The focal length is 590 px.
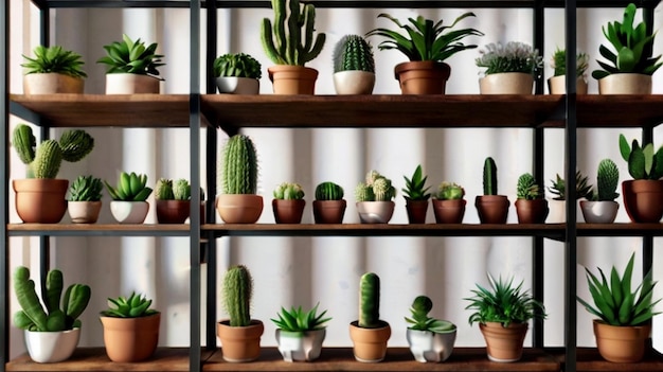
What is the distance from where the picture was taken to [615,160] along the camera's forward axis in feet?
6.31

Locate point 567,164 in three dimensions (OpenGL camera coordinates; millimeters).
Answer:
(596, 54, -1501)

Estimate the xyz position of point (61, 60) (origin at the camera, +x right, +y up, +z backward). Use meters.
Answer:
(-0.71, 0.33, -1.56)

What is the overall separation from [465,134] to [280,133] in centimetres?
61

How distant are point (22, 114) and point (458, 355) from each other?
1390 mm

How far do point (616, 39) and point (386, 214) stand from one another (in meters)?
0.78

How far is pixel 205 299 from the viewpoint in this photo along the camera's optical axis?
1.81 metres

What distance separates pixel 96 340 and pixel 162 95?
92 centimetres

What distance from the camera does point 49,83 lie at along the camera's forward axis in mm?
1543

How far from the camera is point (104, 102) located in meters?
1.53

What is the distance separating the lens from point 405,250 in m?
1.95

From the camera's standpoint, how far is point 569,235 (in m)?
1.50

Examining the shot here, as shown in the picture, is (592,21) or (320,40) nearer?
(320,40)

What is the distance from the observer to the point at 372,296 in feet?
5.25

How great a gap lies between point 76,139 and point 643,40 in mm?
1552

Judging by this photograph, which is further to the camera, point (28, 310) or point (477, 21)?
point (477, 21)

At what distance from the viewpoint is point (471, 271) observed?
1.94 meters

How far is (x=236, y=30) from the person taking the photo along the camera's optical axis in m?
1.94

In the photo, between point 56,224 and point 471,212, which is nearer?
point 56,224

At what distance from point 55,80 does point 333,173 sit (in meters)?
0.86

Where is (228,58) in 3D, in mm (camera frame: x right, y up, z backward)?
(-274, 338, -1575)
